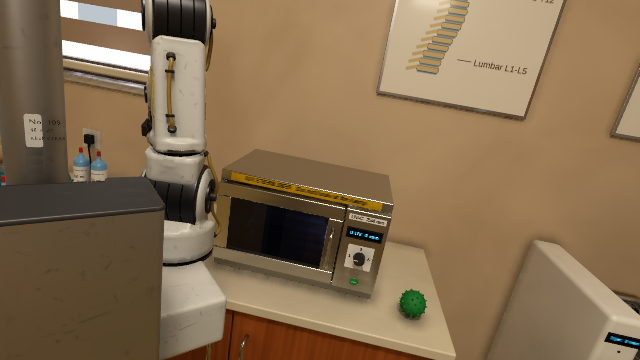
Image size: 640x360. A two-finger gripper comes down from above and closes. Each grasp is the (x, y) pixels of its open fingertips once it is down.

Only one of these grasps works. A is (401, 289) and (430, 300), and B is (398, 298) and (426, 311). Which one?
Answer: B

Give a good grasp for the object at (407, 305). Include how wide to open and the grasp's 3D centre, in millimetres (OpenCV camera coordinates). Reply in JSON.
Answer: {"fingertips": [[397, 298], [428, 310]], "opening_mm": 84, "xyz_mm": [252, 338, 935]}

